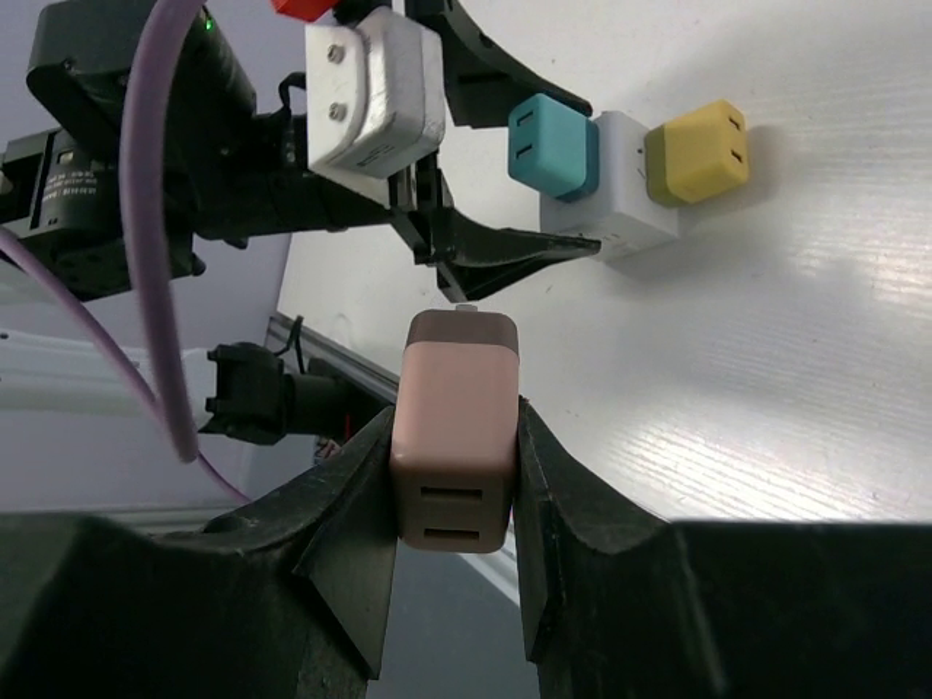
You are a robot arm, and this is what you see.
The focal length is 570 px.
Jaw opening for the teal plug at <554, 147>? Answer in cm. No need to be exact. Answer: Approximately 5 cm
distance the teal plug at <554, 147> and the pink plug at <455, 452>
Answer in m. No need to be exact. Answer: Approximately 0.21 m
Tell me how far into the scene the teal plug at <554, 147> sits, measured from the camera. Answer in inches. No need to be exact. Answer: Approximately 11 in
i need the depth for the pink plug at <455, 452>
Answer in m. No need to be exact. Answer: Approximately 0.11 m
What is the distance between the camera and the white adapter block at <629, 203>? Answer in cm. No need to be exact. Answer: Approximately 30 cm
